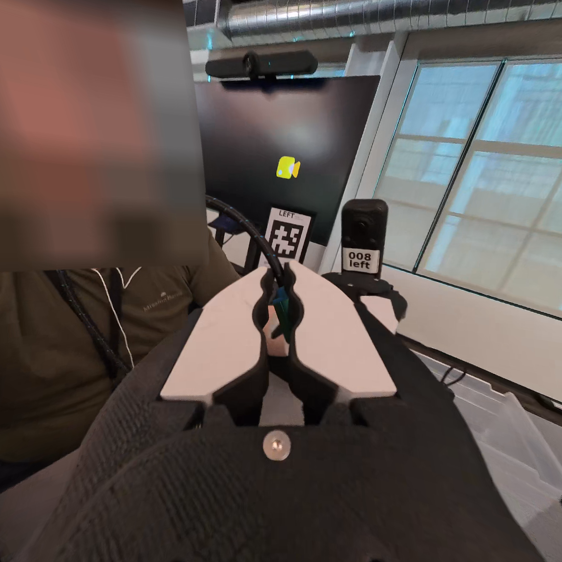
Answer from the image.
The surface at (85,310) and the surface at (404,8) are 2.85 meters apart.
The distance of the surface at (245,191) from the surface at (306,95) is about 0.72 meters.
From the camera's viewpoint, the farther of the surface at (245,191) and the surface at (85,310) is the surface at (245,191).
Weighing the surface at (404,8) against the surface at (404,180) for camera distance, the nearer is the surface at (404,8).
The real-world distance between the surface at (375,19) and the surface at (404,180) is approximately 1.37 meters.
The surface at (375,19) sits 1.93 meters from the camera.
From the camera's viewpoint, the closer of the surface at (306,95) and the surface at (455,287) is the surface at (306,95).
